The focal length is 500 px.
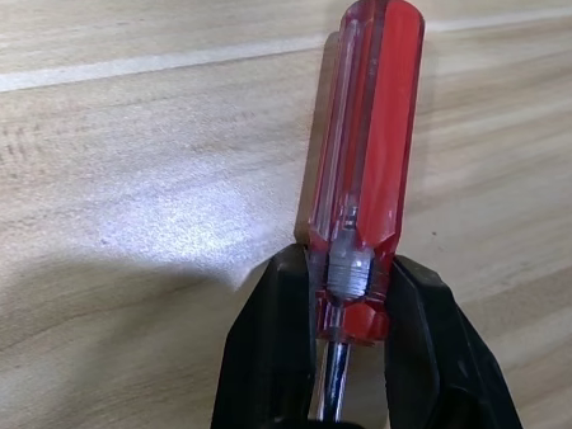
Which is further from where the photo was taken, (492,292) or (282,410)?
(492,292)

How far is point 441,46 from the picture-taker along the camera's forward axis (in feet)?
0.47

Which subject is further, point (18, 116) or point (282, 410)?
point (18, 116)

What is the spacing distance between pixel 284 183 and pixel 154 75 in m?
0.04

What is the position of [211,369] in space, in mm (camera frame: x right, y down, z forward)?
(-17, 36, 116)

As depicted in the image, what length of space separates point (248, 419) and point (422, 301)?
41 millimetres

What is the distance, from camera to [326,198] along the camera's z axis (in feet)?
0.37

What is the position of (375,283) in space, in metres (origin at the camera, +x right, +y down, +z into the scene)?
(0.020, 0.015, 0.110)

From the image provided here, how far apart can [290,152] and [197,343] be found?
52 millimetres

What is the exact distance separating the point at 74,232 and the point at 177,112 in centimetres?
3.6

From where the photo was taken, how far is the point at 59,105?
0.387 feet

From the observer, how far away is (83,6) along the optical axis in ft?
0.40

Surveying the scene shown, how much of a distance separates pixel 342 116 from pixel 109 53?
56mm

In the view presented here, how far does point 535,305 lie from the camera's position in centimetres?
13.4

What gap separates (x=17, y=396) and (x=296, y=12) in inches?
4.38

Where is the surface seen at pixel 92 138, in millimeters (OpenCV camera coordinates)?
(-44, -17, 118)

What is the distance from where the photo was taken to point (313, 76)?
13.2 centimetres

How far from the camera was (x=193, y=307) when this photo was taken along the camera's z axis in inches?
4.60

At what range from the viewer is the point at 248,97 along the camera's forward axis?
127 mm

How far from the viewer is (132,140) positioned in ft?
0.39

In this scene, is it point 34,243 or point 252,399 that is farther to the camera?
point 34,243
